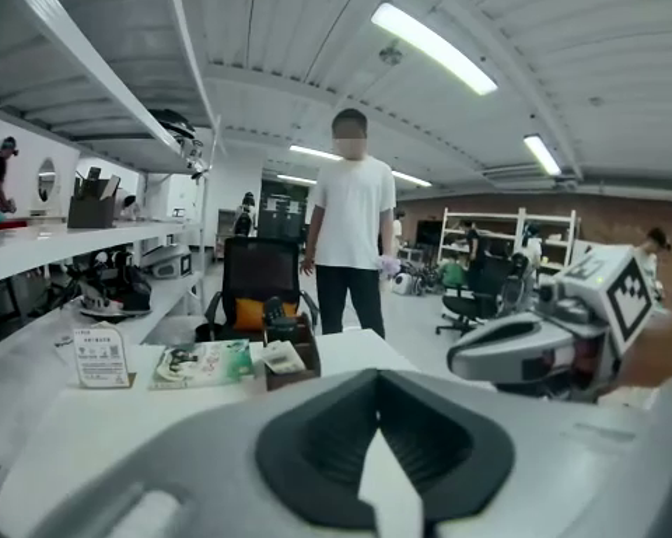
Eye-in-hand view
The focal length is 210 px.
### From pixel (497,261), how far is pixel (552,159)? In inches, please.
67.5

### From this vantage point, how far off is the box at (286,360)? In inches, please. If it isn't there, say 'n/a'.
13.8

### What's the camera's distance to pixel (261,388)? In inches, please.
15.5

